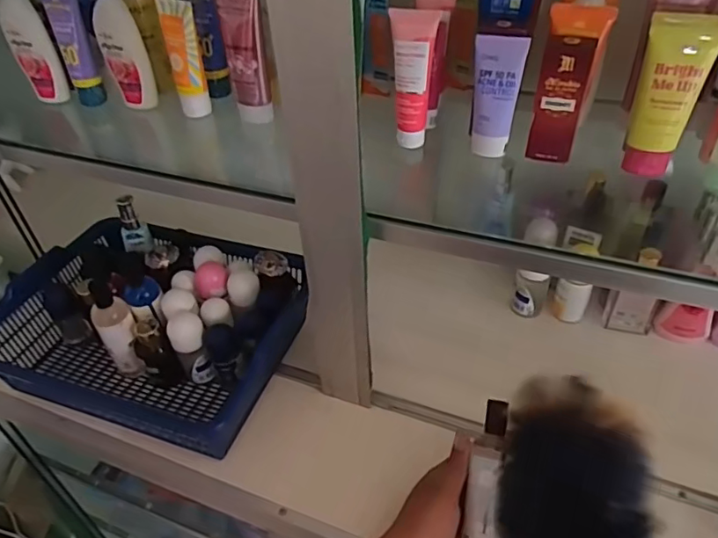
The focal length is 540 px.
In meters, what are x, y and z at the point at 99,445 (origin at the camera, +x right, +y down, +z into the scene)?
(-0.809, 0.550, 1.669)

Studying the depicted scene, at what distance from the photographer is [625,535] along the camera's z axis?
41.0cm

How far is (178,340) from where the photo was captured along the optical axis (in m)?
0.591

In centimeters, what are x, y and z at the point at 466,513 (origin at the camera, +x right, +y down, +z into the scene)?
(9.1, 20.8, 46.6)

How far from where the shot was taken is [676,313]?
64.1 centimetres

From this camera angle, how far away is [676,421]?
0.737 meters

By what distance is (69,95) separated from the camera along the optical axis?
0.675 meters

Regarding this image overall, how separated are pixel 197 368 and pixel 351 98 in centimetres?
38.8

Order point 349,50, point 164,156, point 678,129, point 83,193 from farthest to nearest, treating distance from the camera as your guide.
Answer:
point 83,193 → point 164,156 → point 678,129 → point 349,50

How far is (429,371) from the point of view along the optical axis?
0.782 metres

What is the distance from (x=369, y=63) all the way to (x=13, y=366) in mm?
546

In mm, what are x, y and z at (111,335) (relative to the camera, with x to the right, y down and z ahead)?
(-276, 74, 597)

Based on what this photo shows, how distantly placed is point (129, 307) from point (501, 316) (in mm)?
493

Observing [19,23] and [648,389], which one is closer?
[19,23]

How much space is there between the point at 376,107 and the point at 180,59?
230 mm

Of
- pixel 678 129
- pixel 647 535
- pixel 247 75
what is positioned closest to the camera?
pixel 647 535

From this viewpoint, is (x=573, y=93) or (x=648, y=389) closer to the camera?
(x=573, y=93)

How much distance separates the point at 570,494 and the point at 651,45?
0.362 meters

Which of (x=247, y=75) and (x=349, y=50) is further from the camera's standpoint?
(x=247, y=75)

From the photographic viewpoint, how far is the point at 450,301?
0.773 meters

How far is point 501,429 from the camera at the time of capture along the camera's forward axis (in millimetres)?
478

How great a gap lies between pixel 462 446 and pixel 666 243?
0.382 meters

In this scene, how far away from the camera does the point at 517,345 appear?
0.781 metres
